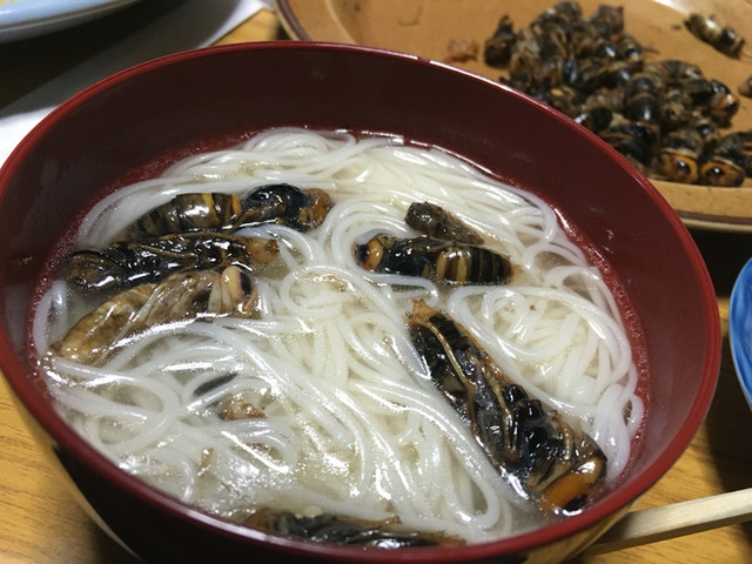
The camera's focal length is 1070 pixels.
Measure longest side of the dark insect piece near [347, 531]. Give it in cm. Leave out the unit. 3
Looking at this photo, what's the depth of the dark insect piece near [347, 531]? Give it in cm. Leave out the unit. 16
